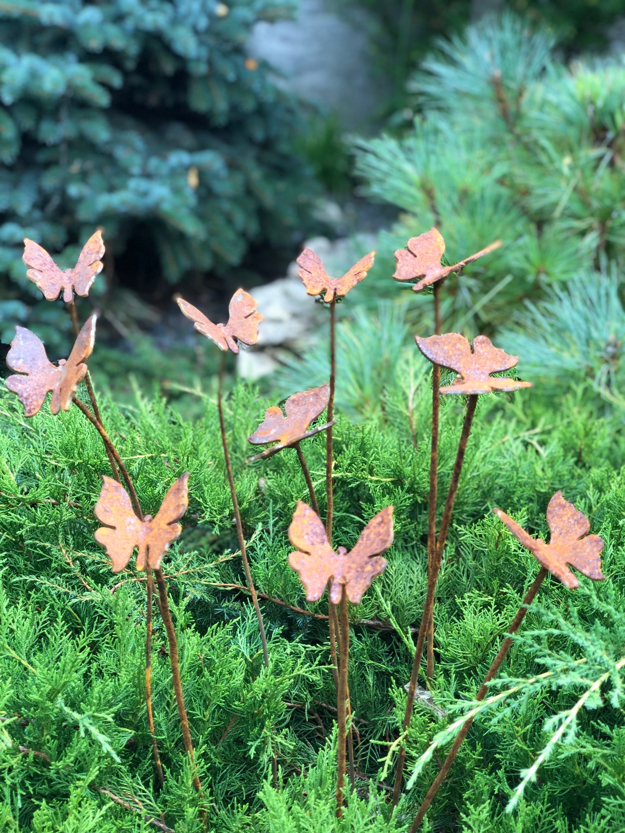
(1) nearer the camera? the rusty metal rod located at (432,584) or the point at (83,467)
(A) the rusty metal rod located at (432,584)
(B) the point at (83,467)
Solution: (A)
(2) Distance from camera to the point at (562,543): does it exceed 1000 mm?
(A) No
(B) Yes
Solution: (A)
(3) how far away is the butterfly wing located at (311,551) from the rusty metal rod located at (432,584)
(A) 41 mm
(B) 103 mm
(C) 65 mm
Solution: (B)
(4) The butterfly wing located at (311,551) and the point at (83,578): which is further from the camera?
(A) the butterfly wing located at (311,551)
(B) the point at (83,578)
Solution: (B)
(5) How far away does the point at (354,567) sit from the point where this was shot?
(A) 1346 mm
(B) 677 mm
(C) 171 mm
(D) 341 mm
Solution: (B)
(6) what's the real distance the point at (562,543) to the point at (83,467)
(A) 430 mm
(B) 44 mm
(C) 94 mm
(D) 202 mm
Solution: (A)
